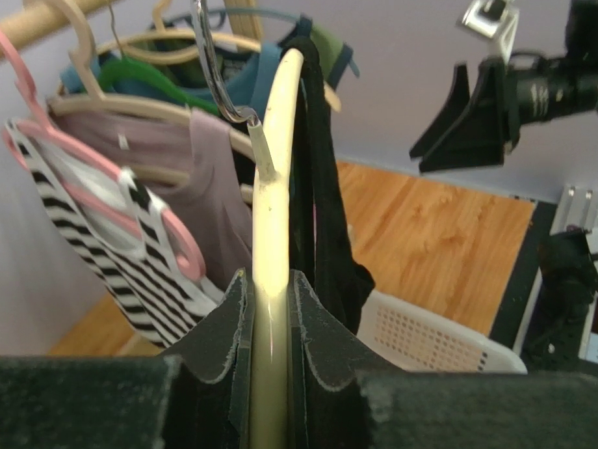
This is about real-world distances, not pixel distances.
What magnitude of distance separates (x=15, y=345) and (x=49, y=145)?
47.8cm

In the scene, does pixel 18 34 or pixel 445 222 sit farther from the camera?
pixel 445 222

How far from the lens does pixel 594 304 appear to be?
69.0 cm

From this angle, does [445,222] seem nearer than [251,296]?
No

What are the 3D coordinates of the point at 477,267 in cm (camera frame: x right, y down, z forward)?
(32.5, 7.8, 78.9)

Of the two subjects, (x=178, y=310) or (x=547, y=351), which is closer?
(x=178, y=310)

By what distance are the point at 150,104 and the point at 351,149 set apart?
28.50 inches

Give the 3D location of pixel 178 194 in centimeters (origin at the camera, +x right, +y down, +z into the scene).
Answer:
(-14.5, -3.5, 49.7)

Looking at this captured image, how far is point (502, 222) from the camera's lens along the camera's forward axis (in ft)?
2.81

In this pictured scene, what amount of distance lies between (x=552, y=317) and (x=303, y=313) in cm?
71.0

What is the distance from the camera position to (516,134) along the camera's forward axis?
432 millimetres

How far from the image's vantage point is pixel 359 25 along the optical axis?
88.3 cm

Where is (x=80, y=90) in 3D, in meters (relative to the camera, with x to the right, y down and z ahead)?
(-0.253, -0.155, 0.473)

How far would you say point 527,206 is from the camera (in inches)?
34.53

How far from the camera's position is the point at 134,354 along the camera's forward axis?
725 millimetres

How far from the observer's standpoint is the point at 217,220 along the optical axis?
0.50 meters

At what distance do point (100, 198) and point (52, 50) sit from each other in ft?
1.26

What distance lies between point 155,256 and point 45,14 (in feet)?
0.83

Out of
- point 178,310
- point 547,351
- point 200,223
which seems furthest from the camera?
point 547,351

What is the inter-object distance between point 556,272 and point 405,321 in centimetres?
22.0

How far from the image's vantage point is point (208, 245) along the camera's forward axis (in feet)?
1.82

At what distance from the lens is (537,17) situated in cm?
73.0

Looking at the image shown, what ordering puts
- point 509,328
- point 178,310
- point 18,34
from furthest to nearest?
point 509,328
point 178,310
point 18,34
